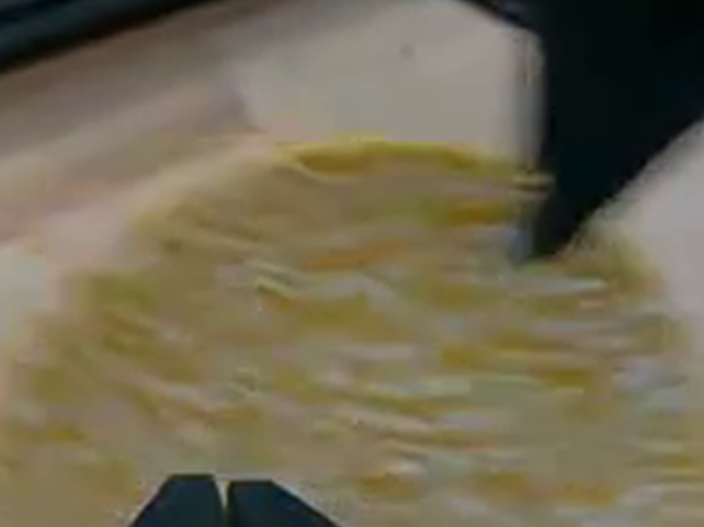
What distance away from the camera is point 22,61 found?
399mm

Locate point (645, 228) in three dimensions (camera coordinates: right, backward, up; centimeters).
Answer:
(11.5, -50.3, 1.3)

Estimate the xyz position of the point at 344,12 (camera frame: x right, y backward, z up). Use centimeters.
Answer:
(-0.5, -47.5, 10.0)

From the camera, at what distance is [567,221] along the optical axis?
30.7 centimetres

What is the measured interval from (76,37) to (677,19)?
0.21m

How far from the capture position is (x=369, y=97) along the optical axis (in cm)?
46.4

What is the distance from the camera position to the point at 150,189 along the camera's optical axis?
1.325ft

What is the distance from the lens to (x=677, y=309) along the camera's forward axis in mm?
493

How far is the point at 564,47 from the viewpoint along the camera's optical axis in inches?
12.07

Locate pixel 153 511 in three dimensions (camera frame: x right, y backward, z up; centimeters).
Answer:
(-1.7, -9.4, -2.1)

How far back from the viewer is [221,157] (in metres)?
0.42

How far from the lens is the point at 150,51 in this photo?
1.401ft

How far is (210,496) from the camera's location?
9.9cm
